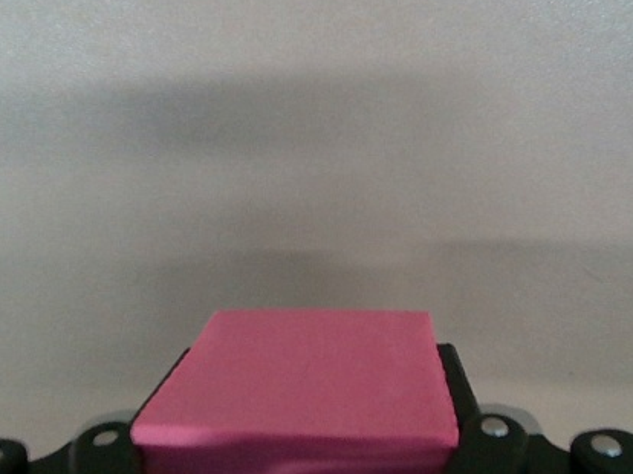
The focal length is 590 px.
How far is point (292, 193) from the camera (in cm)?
24.4
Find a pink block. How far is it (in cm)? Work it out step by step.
Location: (295, 412)
Endpoints: (141, 414), (453, 414)
Size in the image = 453 - 141 = 312 px
True size: about 5.9 cm
Distance = focal length * true size / size in the image = 590 * 5.9 / 312 = 11.2 cm
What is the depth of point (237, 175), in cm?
24.6
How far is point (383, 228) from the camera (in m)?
0.24
